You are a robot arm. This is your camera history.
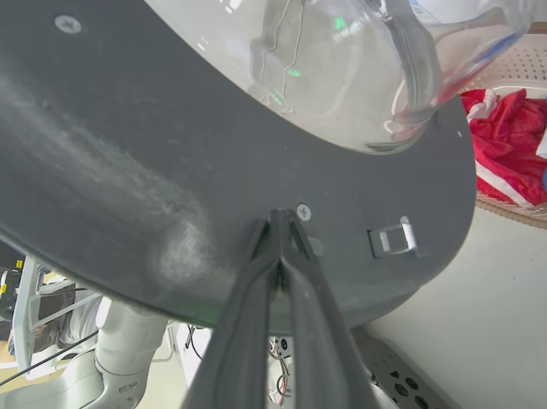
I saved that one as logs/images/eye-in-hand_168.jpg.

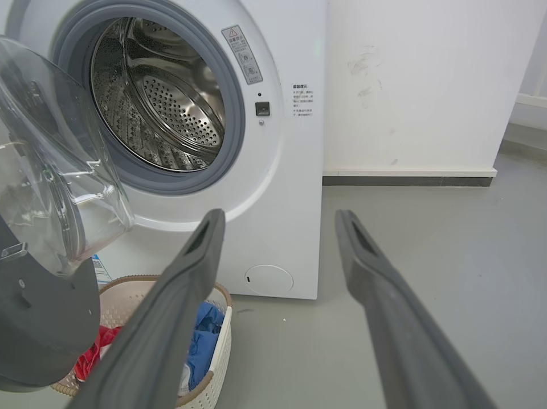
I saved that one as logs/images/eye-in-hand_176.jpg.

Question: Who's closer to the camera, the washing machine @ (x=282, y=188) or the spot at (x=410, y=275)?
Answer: The washing machine @ (x=282, y=188).

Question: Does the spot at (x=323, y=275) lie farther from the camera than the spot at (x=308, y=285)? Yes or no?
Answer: Yes.

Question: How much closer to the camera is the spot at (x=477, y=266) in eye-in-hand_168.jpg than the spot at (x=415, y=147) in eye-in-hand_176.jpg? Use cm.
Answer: 50.9cm.

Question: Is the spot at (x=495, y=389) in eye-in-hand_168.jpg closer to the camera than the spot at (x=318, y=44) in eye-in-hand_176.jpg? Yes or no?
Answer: No.

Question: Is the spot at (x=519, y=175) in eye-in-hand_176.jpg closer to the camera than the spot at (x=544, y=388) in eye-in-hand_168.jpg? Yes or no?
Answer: No.

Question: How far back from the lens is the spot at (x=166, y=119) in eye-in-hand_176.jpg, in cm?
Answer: 87.3cm.

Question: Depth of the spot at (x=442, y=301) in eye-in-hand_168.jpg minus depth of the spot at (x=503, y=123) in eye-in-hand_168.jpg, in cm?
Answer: 13.8cm.

